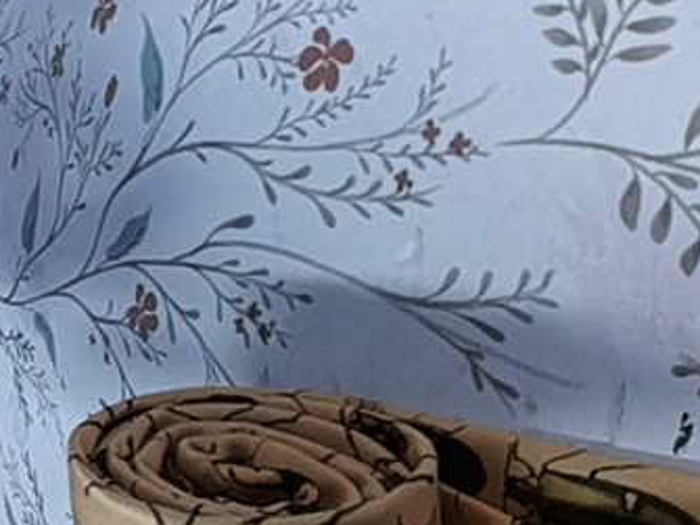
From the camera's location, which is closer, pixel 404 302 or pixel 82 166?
pixel 404 302

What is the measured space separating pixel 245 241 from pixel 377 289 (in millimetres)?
39

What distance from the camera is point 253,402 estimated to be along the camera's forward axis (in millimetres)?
128

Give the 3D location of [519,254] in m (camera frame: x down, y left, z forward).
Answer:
(-0.001, -0.026, 0.108)

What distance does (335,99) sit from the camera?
0.14 m

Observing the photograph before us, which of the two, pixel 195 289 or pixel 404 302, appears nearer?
pixel 404 302

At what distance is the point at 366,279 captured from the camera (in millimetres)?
130

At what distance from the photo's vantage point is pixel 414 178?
122 millimetres

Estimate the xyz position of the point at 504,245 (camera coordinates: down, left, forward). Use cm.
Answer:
(-0.3, -2.4, 11.0)

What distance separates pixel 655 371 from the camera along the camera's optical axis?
0.306 feet

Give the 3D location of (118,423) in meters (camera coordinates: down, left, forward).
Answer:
(0.028, 0.041, 0.119)

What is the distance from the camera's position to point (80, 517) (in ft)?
0.33

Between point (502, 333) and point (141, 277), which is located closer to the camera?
point (502, 333)

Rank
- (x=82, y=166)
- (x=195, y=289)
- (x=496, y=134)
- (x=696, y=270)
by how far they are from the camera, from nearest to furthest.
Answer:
(x=696, y=270) → (x=496, y=134) → (x=195, y=289) → (x=82, y=166)

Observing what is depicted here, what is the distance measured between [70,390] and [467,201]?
0.16 metres

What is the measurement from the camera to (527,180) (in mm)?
107

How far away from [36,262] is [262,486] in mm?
170

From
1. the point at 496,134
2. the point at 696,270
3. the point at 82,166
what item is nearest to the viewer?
the point at 696,270

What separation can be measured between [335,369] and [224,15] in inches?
3.39

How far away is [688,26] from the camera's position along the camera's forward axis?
0.09 m

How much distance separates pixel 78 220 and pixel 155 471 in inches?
5.12

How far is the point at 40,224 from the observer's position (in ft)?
0.78

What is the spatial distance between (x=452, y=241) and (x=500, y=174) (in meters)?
0.01
